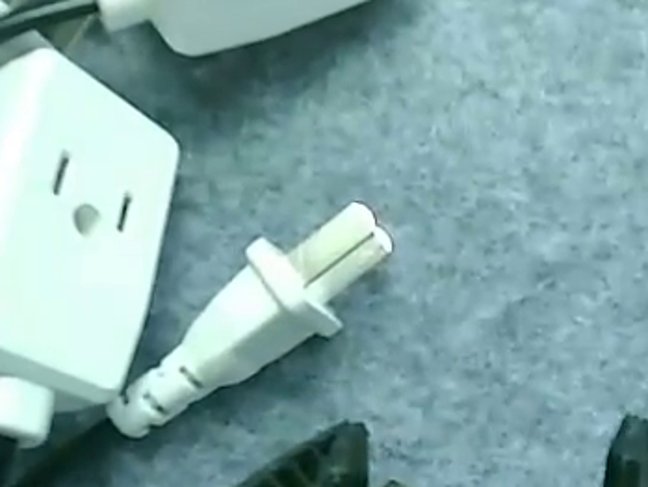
(1) Determine whether the loose white two-prong plug at [283, 305] or the spot at [589, 17] is closer to the camera. Reply in plain English.
Solution: Closer: the loose white two-prong plug at [283, 305]
(2) Tell me the distance between the camera and the three-hole socket at [60, 250]. Answer in inches. Reply in plain English.
Solution: That's 4.9 inches.
(3) quick check: the spot at [487, 328] or the spot at [117, 367] closer to cam? Reply in plain English.
Solution: That would be the spot at [117, 367].
(4) How far does the spot at [188, 62] lie from the point of view of this shot (inches)? Reply in plain English.
Solution: That's 6.2 inches.
(5) Next, the distance between the loose white two-prong plug at [283, 305] and the spot at [246, 49]. Answer in inches. Reply in plain English.
Solution: 2.1 inches or so.
(6) Work out how far the three-hole socket at [60, 250] is from the spot at [188, 62]. Answer in inches. Reply in plain English.
Solution: Somewhere around 2.0 inches.
